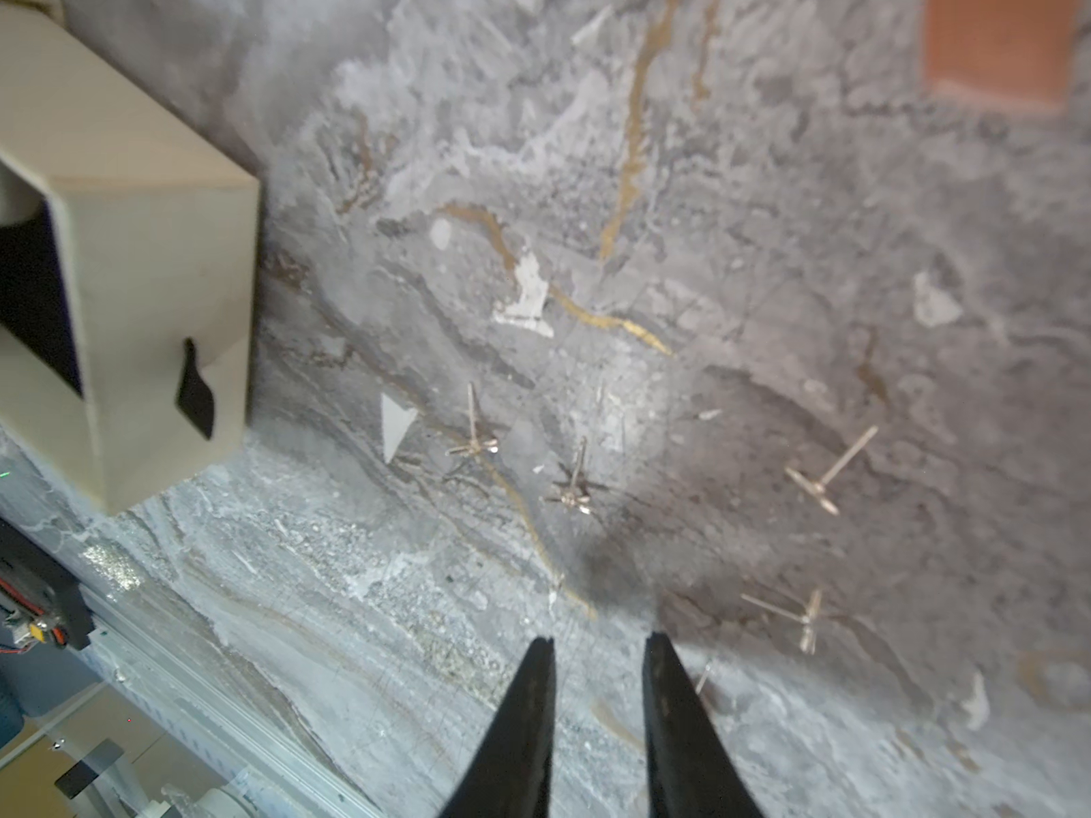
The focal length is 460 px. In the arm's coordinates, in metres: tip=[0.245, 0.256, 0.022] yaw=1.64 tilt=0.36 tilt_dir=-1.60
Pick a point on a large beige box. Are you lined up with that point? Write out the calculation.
Large beige box: pixel (150, 202)
Going straight down, the gripper lands at: (625, 618)
Offset right in the picture ≈ -0.076 m
Offset up in the picture ≈ 0.082 m
Picture right, in the arm's axes = (cos(yaw), sin(yaw)) = (cos(1.64), sin(1.64)) = (-0.069, 0.998)
Picture up, in the arm's axes = (-sin(yaw), cos(yaw)) = (-0.998, -0.069)
Move = offset right × picture right + offset up × picture up = -0.076 × (-0.069, 0.998) + 0.082 × (-0.998, -0.069) = (-0.077, -0.082) m
New position = tip + move = (0.245, 0.256) + (-0.077, -0.082) = (0.168, 0.174) m
Length of the move = √((-0.077)² + (-0.082)²) = 0.112 m
Lined up (within 0.02 m)? 0.112 ≥ 0.02, so no
